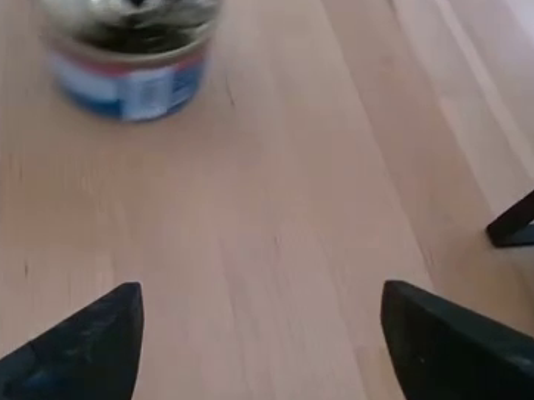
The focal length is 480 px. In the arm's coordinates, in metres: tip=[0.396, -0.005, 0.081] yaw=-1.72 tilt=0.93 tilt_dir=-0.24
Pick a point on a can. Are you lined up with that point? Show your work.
Can: pixel (129, 39)
Going straight down, the gripper lands at: (211, 396)
Gap right in the picture ≈ -0.042 m
Gap up in the picture ≈ 0.133 m
Picture right, in the arm's axes = (cos(yaw), sin(yaw)) = (cos(-1.72), sin(-1.72)) = (-0.149, -0.989)
Picture up, in the arm's axes = (-sin(yaw), cos(yaw)) = (0.989, -0.149)
Move = gap right · picture right + gap up · picture up = -0.042 · (-0.149, -0.989) + 0.133 · (0.989, -0.149) = (0.138, 0.022) m
New position = tip + move = (0.396, -0.005) + (0.138, 0.022) = (0.534, 0.017) m
Distance to move = √(0.138² + 0.022²) = 0.140 m
Lined up (within 0.02 m)? 0.140 ≥ 0.02, so no
